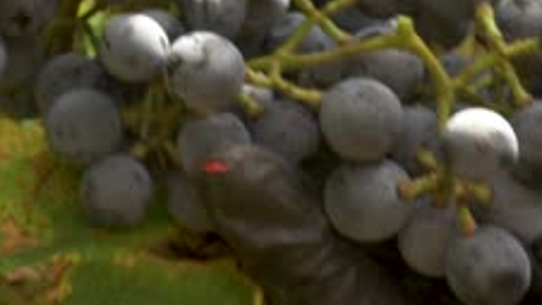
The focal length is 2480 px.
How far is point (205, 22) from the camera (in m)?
0.430
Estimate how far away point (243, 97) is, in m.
0.426
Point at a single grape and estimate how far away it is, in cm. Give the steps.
Pixel: (365, 200)
Opposite edges: (324, 183), (408, 217)
Size in the image = √((408 − 324)² + (217 − 183)²) = 91 px
True size ≈ 1.5 cm
Distance from the camera = focal length × true size ÷ size in the image = 2480 × 1.5 ÷ 91 = 40.9 cm
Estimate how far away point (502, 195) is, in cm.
41.9
